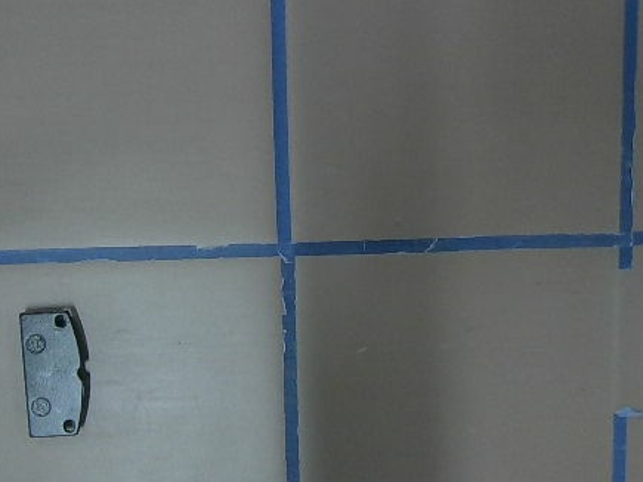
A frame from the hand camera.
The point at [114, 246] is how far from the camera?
Approximately 18.8 inches.
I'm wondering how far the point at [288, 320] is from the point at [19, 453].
Approximately 8.6 inches.
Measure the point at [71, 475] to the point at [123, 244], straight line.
Approximately 6.8 inches.
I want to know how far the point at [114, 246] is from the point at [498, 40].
Approximately 11.9 inches.
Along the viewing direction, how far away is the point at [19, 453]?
Approximately 18.9 inches.
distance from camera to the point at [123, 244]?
Approximately 18.8 inches.
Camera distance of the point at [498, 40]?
Approximately 19.2 inches.
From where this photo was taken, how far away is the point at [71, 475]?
Approximately 19.0 inches.
